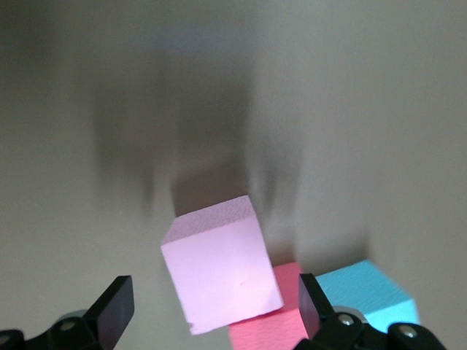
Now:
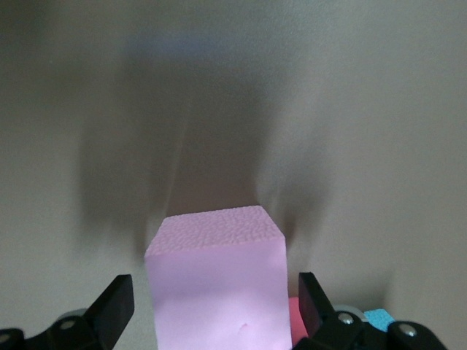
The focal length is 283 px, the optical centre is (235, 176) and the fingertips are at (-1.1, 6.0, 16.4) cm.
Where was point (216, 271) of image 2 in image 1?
[212, 248]
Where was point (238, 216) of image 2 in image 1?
[229, 206]
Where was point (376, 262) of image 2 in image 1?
[352, 223]
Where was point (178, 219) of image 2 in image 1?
[184, 217]
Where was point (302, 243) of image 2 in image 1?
[284, 214]
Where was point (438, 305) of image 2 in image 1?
[413, 252]
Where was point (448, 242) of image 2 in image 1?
[411, 197]
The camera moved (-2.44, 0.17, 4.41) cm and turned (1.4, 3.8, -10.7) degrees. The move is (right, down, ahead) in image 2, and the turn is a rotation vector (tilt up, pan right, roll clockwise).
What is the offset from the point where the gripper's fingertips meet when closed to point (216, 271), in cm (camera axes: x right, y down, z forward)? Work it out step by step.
In image 1: (212, 248)
Lens distortion: small
With the camera's turn undone = (212, 248) rotated by (-1.4, -3.8, 10.7) degrees = (179, 249)
Shift in x = 179 - 216 = -37 px
Pixels from centre = 179 - 235 = -56 px
Depth = (focal length * move right - pixels from centre * move ahead) / shift = (283 * (-2.44) - (-56) * 4.41) / (-37) = (-690.52 - (-246.96)) / (-37) = -443.56 / (-37) = 12.0 cm
Right of the camera = (x - centre x) * depth / focal length = (216 - 235) * 12.0 / 283 = -0.8 cm
Down from the camera = (y - centre y) * depth / focal length = (271 - 176) * 12.0 / 283 = 4.0 cm
Offset = (right, down, depth) - fingertips = (-0.8, 4.0, 12.0) - (-1.1, 6.0, 16.4) = (0.3, -2.0, -4.4) cm
Between the fingers? no
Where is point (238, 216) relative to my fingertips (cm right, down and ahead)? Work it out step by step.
In image 1: (229, 206)
Lens distortion: small
With the camera's turn undone = (229, 206) rotated by (-1.4, -3.8, 10.7) degrees = (204, 210)
Shift in x = 204 - 238 = -34 px
Pixels from centre = 204 - 235 = -31 px
Depth = (focal length * move right - pixels from centre * move ahead) / shift = (283 * (-2.44) - (-31) * 4.41) / (-34) = (-690.52 - (-136.71)) / (-34) = -553.81 / (-34) = 16.3 cm
Right of the camera = (x - centre x) * depth / focal length = (238 - 235) * 16.3 / 283 = 0.2 cm
Down from the camera = (y - centre y) * depth / focal length = (216 - 176) * 16.3 / 283 = 2.3 cm
Offset = (right, down, depth) - fingertips = (0.2, 2.3, 16.3) - (-1.1, 6.0, 16.4) = (1.3, -3.7, -0.1) cm
Between the fingers? no
